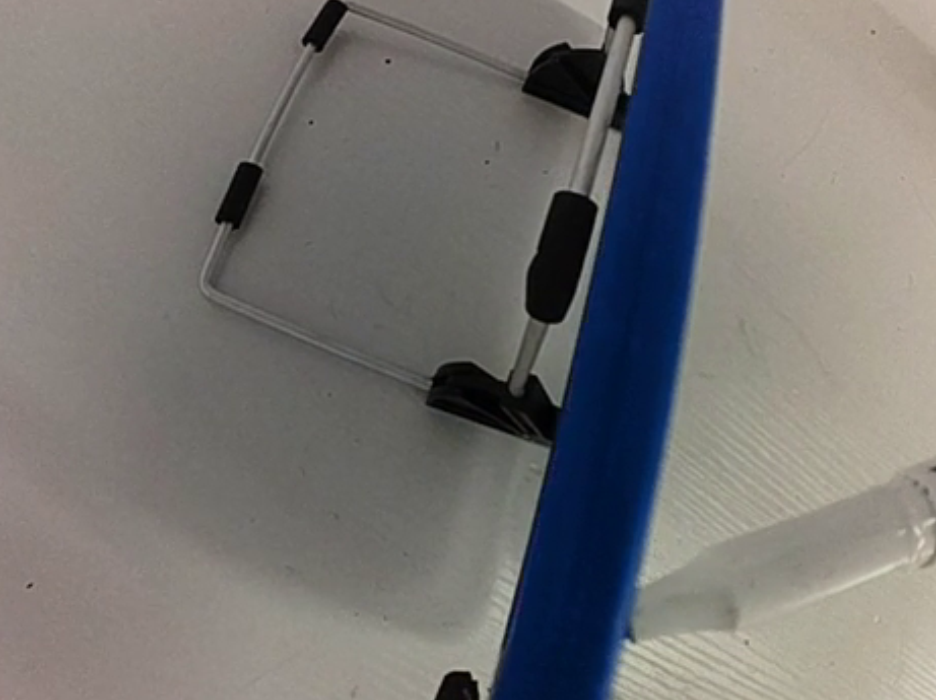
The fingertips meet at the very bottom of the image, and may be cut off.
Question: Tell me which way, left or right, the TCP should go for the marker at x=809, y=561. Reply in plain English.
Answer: Relative to the gripper, the marker at x=809, y=561 is on the right.

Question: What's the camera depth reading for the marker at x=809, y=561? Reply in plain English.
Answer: Measured from the camera, the marker at x=809, y=561 is 5.7 centimeters away.

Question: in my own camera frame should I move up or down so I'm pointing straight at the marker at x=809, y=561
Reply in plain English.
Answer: For pointing at the marker at x=809, y=561, the required shift in the wrist image is up.

